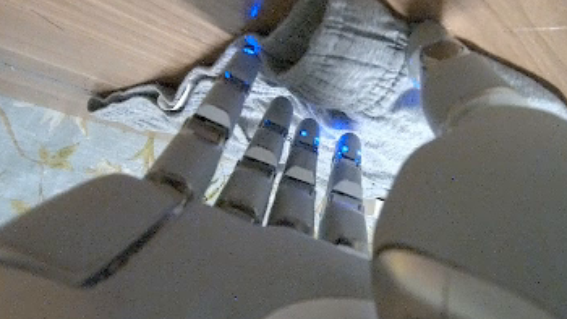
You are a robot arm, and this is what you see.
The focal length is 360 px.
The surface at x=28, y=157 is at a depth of 61.1 cm.
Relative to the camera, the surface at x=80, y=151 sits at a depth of 64.6 cm.
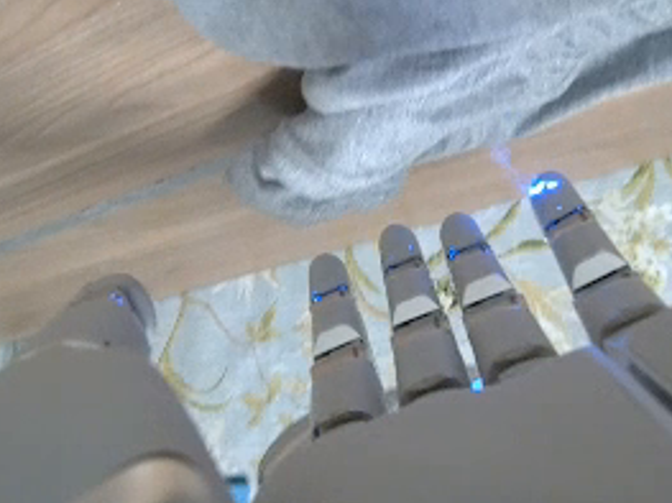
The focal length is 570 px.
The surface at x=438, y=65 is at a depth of 33.3 cm.
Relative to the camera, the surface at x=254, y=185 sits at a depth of 42.7 cm.
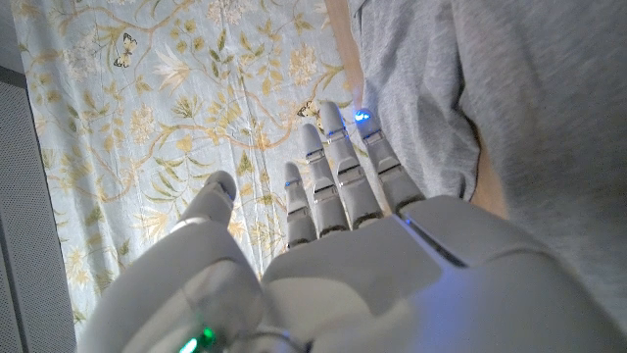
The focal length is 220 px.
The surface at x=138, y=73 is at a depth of 56.7 cm.
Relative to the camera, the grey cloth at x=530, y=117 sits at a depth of 9.8 cm.
